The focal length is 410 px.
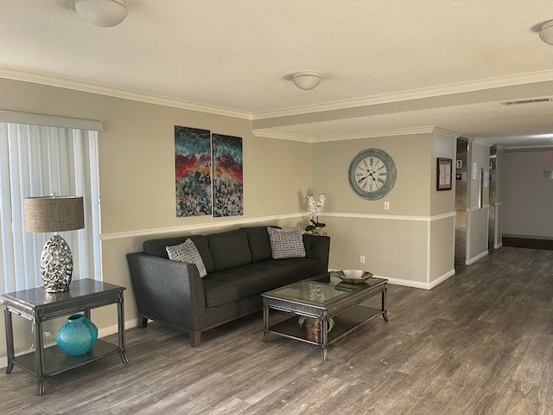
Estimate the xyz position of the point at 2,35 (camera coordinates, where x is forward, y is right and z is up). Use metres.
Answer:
(2.49, -1.66, 1.04)

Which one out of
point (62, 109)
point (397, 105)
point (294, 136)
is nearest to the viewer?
point (62, 109)

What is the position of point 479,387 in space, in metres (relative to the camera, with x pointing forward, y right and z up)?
(2.93, 1.44, -1.28)

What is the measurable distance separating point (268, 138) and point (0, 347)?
389cm

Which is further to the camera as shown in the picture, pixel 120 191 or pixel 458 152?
pixel 458 152

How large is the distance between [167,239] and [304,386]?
2005mm

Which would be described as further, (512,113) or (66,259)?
(512,113)

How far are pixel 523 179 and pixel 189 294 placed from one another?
32.1 feet

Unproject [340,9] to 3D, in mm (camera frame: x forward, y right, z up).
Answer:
(2145, 330, 1032)

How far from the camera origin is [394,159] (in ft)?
19.0

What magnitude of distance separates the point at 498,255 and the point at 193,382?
7.03m

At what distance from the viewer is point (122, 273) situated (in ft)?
13.4

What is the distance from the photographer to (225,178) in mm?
5113

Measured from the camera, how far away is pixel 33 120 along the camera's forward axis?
3326 mm

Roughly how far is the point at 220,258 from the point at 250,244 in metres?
0.57

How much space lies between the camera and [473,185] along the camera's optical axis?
23.7 ft

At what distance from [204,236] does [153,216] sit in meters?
0.59

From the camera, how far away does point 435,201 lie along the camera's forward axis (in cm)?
571

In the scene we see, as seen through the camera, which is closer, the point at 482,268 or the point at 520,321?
the point at 520,321

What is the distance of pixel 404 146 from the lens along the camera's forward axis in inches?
223

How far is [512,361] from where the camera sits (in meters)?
3.34

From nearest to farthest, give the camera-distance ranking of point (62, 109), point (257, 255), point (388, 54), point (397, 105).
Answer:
point (388, 54) < point (62, 109) < point (397, 105) < point (257, 255)

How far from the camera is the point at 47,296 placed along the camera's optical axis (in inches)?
119
